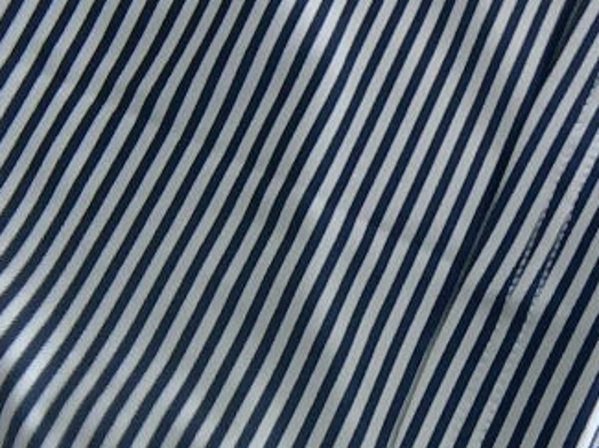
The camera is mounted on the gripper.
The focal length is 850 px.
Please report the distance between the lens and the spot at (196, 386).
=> Roughly 21.9 cm.
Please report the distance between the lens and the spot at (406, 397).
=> Roughly 21.8 cm.
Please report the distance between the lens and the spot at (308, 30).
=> Roughly 23.0 cm.
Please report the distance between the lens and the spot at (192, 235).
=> Roughly 22.7 cm.
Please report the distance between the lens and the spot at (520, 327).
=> Roughly 21.4 cm.
